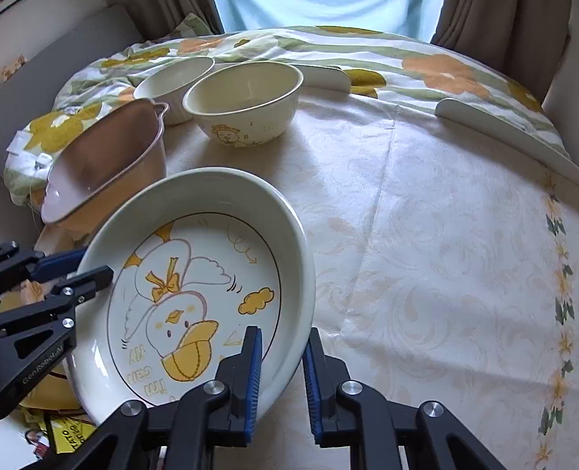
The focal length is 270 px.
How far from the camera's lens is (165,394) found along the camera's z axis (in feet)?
0.414

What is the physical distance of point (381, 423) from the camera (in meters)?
0.058

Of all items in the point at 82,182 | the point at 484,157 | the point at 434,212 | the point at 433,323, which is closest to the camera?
the point at 433,323

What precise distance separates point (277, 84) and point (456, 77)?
712 mm

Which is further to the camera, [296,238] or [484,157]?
[484,157]

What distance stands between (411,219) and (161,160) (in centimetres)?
20.7

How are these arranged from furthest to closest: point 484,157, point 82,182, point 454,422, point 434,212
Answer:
point 82,182, point 484,157, point 434,212, point 454,422

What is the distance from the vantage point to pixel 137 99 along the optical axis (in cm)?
23.3

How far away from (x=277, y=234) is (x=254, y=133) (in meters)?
0.115

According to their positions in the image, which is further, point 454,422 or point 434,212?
point 434,212

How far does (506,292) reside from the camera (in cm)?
15.3

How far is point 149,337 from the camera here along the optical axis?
14.9 cm

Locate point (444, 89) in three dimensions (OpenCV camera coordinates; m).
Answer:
(0.418, -0.408, 0.572)

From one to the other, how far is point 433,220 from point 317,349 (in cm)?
14.6

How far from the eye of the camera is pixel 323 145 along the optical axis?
0.777 ft

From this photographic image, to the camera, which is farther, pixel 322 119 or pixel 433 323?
pixel 322 119

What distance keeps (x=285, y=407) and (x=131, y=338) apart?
0.110 metres

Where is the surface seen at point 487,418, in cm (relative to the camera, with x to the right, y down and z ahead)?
(13.3, 11.3, 10.9)

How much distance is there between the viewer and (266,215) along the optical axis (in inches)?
6.01

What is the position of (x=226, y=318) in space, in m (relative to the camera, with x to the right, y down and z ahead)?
(-0.034, 0.045, 0.141)

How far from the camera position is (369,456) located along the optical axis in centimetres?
4.7

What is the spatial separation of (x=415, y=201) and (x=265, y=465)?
21.2 centimetres

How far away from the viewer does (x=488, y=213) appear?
0.187m
